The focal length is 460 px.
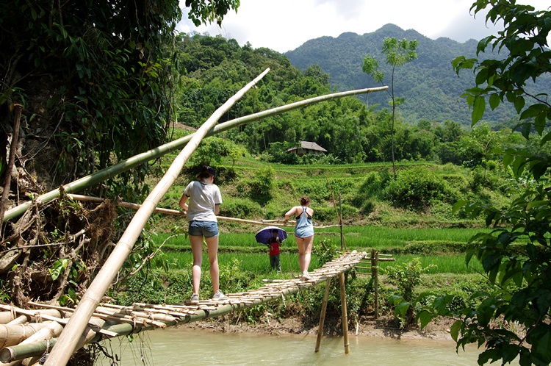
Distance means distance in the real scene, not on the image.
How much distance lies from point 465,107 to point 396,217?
2607 inches

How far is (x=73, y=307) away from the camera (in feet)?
9.11

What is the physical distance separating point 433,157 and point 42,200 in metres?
30.2

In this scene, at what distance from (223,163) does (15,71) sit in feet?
52.3

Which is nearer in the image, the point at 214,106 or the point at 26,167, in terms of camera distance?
the point at 26,167

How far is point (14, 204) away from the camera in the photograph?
280 cm

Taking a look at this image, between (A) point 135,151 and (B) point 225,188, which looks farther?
(B) point 225,188

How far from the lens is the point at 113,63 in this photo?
11.3ft

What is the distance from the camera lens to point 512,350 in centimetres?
137

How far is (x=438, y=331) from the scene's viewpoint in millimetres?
8078

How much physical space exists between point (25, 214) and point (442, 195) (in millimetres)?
15905

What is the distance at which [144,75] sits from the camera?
3836 mm

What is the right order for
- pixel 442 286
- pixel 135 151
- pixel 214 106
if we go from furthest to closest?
pixel 214 106, pixel 442 286, pixel 135 151

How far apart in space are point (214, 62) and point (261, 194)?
24456mm

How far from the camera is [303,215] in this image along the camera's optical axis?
502 cm

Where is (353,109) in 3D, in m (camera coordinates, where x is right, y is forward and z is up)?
(6.67, 38.88, 6.29)

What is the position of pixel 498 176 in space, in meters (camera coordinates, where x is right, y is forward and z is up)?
(8.81, 18.02, 0.28)

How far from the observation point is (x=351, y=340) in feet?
26.0

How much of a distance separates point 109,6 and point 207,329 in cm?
658

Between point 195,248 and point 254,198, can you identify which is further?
point 254,198

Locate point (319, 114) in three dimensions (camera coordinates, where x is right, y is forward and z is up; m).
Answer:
(3.32, 34.06, 5.13)

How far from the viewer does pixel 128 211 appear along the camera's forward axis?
12.4 feet

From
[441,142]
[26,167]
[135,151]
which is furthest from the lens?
[441,142]
